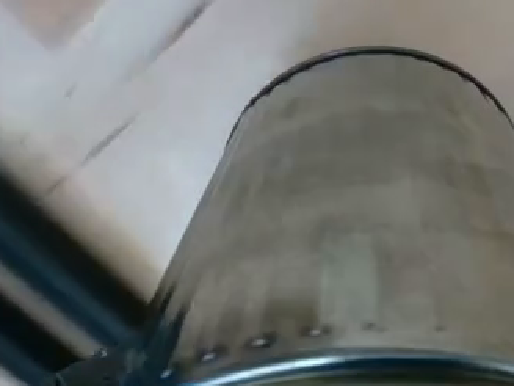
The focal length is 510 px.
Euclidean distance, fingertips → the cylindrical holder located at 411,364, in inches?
Straight-line range from the fingertips to the cylindrical holder located at 411,364: 2.3 in.

